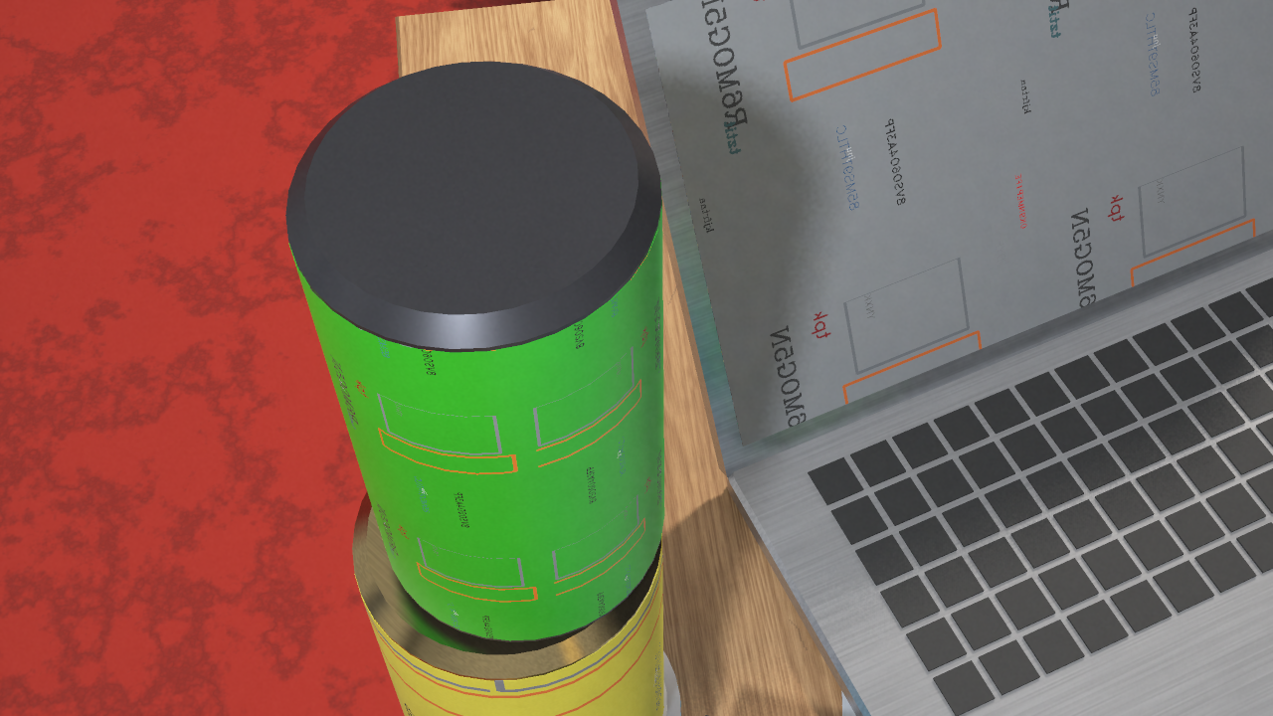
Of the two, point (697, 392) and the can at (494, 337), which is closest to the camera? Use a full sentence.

Checking point (697, 392) against the can at (494, 337), the one with less depth is the can at (494, 337).

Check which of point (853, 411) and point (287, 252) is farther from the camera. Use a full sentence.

From the camera's viewpoint, the farther of point (853, 411) and point (287, 252) is point (287, 252).

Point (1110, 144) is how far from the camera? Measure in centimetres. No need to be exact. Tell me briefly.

Point (1110, 144) is at a depth of 63 centimetres.

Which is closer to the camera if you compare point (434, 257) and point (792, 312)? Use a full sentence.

Comparing how far point (434, 257) and point (792, 312) are from the camera, the nearer is point (434, 257).

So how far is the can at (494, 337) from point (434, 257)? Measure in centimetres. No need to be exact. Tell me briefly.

The can at (494, 337) and point (434, 257) are 2 centimetres apart.

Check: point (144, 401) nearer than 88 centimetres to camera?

No.

